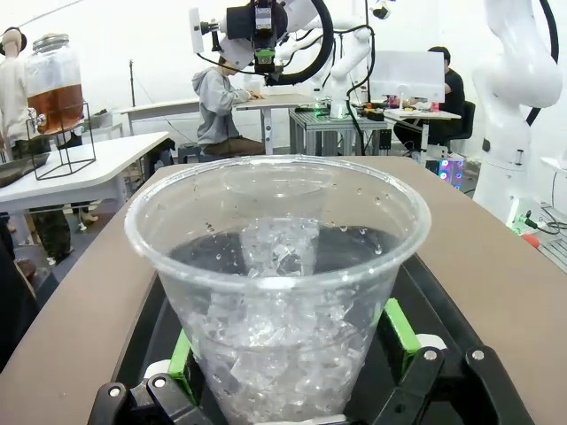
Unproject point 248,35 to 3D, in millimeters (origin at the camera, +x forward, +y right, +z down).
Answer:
(404, -61, -280)

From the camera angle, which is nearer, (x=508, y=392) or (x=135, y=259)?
(x=508, y=392)

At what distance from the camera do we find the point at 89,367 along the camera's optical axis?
0.20 metres

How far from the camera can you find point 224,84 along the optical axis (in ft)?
6.89

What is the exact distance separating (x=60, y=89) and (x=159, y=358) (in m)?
0.75

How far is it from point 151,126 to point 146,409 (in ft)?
12.47

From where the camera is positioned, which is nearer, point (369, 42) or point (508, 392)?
point (508, 392)

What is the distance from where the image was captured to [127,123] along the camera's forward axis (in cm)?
322.0

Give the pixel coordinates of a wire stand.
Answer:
[62,146]

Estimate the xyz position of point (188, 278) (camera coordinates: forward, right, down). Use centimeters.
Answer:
(7.0, -2.3, 1.1)

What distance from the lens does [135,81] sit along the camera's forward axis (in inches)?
129.91

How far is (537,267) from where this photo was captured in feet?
1.02

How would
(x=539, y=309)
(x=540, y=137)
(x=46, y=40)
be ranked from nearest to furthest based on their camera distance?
(x=539, y=309) < (x=46, y=40) < (x=540, y=137)

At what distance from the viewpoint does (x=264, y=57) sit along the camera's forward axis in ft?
1.12

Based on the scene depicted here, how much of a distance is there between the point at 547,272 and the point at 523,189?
0.34 meters

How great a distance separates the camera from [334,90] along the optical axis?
7.122 feet

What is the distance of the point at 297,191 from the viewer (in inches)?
5.80

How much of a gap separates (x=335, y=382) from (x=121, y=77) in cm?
422.6
